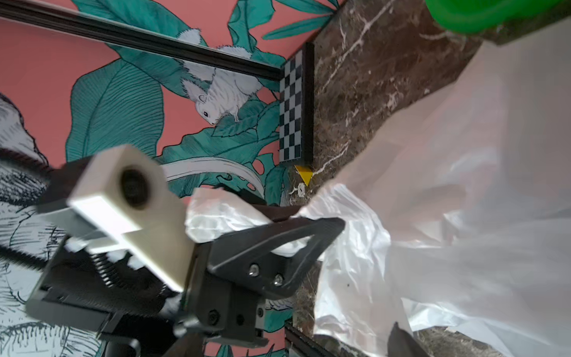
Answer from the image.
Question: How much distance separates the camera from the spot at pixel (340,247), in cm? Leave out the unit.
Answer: 15.3

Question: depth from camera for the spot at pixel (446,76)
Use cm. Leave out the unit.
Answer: 36.0

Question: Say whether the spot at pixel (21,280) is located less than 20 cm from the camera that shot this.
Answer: No.

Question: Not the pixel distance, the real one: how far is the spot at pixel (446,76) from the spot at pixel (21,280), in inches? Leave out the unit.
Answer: 32.7

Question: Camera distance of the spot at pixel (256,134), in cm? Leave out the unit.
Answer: 81.2

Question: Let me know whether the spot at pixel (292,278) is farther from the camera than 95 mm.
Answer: Yes.

